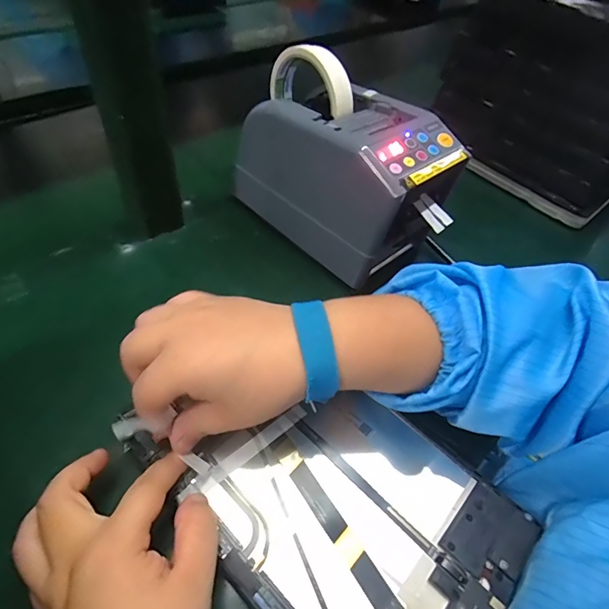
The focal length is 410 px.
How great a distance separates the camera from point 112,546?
0.19 metres

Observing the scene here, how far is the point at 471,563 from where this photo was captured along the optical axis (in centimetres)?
23.2

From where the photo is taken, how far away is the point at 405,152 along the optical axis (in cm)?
32.3

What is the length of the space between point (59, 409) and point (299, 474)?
20.8 cm

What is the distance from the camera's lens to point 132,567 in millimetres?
184

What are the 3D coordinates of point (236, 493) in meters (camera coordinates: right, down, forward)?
(-0.041, 0.114, 0.247)

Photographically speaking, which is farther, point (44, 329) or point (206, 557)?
point (44, 329)

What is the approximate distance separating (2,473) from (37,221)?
421 mm

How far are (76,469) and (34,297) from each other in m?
0.20

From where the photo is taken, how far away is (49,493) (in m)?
0.21

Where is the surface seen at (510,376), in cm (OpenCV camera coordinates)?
(12.1, 4.2, 24.0)

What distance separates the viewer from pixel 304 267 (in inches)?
15.70

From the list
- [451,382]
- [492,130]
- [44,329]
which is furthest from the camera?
[492,130]

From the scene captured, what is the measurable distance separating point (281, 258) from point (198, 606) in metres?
0.29

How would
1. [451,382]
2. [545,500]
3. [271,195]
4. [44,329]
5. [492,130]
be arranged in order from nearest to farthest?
[451,382] < [545,500] < [44,329] < [271,195] < [492,130]

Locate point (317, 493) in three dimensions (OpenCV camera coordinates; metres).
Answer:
(0.008, 0.116, 0.250)

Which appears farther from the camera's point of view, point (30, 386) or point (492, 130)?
point (492, 130)

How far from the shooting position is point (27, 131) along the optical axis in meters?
0.56

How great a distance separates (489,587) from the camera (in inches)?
8.89

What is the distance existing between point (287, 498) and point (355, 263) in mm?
205

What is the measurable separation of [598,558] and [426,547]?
85mm

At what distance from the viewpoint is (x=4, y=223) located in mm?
563

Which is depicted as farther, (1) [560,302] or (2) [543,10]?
(2) [543,10]
